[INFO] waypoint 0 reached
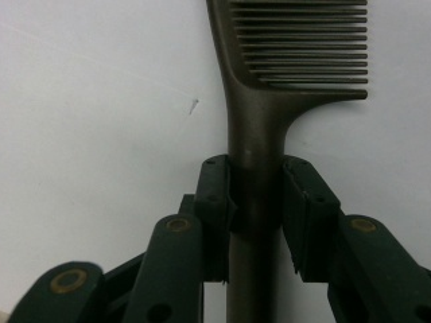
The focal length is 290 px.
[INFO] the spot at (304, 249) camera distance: 7.0 cm
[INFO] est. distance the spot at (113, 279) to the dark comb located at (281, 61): 6.7 cm
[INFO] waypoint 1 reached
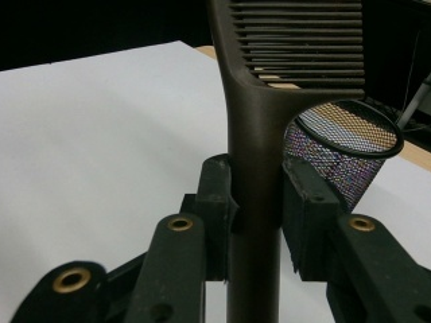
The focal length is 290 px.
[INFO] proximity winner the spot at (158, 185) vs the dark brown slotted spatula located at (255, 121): the dark brown slotted spatula located at (255, 121)
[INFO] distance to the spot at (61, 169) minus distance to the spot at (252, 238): 18.8 cm
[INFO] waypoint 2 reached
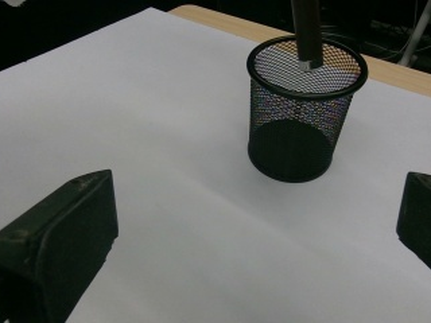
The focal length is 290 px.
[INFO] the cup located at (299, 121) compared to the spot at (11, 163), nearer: the cup located at (299, 121)
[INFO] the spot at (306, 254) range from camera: 21.8 cm
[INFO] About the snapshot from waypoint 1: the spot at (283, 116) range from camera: 8.9 cm
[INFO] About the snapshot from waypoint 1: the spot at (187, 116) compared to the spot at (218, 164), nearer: the spot at (218, 164)
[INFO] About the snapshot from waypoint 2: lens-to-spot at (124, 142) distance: 31.4 cm
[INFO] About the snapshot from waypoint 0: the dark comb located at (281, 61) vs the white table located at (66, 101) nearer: the dark comb
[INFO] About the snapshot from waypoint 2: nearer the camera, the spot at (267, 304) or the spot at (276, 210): the spot at (267, 304)
